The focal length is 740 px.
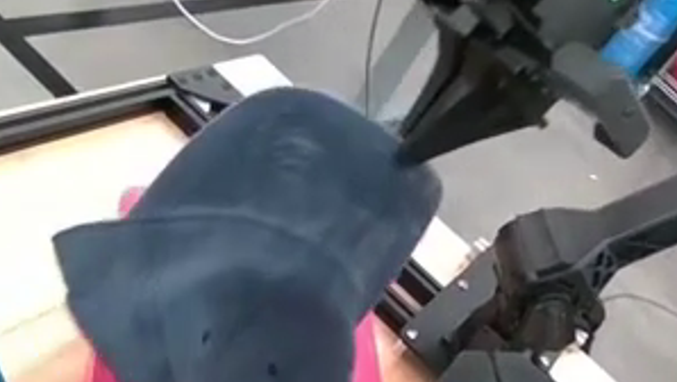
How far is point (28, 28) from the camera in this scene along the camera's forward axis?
213.5 centimetres

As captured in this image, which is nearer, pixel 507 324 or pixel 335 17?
pixel 507 324

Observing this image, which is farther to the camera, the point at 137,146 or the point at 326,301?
the point at 137,146

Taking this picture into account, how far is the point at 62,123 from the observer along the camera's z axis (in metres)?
0.619

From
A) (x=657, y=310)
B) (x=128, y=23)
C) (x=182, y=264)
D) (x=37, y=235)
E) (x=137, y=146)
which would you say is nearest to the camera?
(x=182, y=264)

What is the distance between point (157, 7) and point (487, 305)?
2.146m

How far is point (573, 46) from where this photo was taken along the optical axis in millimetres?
361

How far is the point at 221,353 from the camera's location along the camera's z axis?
0.414m

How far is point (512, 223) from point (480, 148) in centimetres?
247.8

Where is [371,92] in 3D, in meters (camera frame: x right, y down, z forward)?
(0.115, -0.316, 2.438)

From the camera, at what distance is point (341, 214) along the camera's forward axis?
0.412 m

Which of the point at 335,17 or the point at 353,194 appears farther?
the point at 335,17

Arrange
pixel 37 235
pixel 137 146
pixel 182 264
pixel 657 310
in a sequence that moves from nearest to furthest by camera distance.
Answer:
pixel 182 264 → pixel 37 235 → pixel 137 146 → pixel 657 310

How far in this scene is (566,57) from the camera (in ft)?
1.161

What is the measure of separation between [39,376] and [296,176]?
0.211m

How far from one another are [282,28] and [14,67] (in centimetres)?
108.6

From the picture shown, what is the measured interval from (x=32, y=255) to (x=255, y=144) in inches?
8.66

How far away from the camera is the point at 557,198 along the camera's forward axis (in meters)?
3.039

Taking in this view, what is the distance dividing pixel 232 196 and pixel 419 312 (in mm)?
288

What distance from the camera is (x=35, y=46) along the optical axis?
6.866ft

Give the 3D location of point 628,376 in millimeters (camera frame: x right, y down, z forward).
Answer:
(988, 629, 2365)

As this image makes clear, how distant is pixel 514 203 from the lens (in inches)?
111.03

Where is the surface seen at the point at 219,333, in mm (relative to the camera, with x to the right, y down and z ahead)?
(-65, 79, 410)
